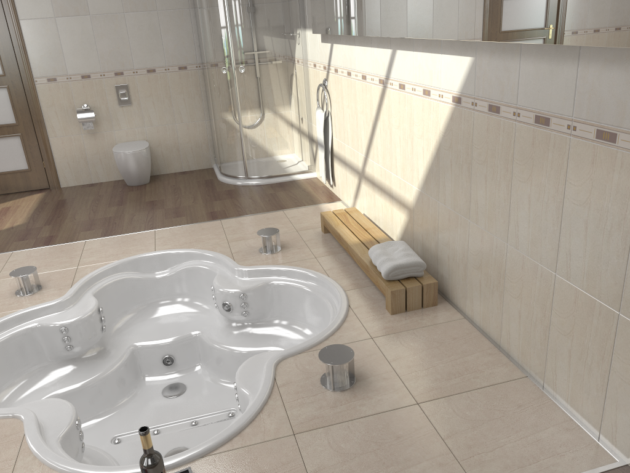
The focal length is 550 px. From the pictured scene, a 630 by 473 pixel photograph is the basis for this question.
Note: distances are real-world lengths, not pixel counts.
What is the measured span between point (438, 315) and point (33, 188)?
14.6 feet

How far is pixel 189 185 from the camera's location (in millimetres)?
5246

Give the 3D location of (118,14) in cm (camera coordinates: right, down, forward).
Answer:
(-184, -207, 510)

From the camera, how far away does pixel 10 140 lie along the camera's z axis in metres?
5.25

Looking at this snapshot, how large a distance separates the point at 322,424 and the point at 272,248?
5.55 feet

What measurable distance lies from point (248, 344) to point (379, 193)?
130 centimetres

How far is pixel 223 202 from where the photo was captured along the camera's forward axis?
4691mm

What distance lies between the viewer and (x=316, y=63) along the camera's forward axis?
4.60 m

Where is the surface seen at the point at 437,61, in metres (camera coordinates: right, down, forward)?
(0.58, -0.83, 2.59)

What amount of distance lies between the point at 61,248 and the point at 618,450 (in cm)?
360

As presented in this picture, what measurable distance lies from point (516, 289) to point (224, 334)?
1884mm

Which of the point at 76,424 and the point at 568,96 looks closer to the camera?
the point at 568,96

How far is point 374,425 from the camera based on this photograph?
204cm

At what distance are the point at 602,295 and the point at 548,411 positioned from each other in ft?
1.78

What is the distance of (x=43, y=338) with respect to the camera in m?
3.07

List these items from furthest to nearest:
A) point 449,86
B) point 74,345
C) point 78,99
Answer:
1. point 78,99
2. point 74,345
3. point 449,86

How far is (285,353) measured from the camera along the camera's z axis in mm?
2487

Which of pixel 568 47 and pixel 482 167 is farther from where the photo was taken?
pixel 482 167

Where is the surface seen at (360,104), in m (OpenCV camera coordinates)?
(0.31, -0.90, 3.72)

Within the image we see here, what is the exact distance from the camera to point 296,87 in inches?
193

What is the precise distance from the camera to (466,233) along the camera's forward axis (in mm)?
2584

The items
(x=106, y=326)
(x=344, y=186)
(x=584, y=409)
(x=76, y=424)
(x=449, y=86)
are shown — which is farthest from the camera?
(x=344, y=186)
